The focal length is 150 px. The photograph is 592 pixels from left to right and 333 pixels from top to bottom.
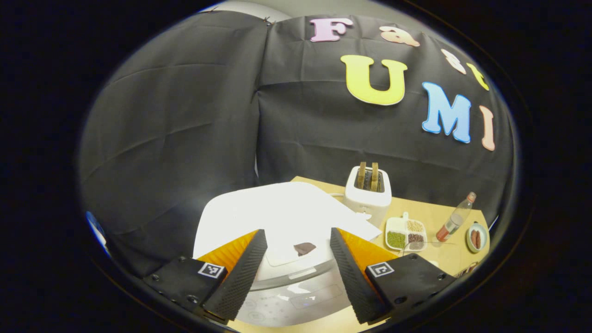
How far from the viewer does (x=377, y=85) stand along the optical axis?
1.831 feet

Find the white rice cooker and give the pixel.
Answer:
(286,207)

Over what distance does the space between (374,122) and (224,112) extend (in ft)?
2.640

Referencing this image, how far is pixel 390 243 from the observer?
0.352 metres

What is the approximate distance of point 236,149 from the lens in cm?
84.0

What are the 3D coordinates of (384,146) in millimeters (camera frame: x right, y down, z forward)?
(454, -127, 661)

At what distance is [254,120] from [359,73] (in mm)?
697

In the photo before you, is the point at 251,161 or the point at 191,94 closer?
the point at 191,94

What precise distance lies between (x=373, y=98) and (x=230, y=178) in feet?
3.183

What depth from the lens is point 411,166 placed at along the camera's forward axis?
0.620m

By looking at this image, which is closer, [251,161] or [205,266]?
[205,266]

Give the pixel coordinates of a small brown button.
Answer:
(305, 248)

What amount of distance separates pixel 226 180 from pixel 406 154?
1049 millimetres

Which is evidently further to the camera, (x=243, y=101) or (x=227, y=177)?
(x=227, y=177)

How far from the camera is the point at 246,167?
0.937 metres

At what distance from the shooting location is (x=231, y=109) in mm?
727

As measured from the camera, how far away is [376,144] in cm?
67.7

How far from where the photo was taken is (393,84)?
50.6cm

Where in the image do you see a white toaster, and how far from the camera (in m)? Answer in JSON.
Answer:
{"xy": [367, 194], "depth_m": 0.375}

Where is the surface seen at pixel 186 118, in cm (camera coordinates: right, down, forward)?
(-55.0, -28.5, 54.3)
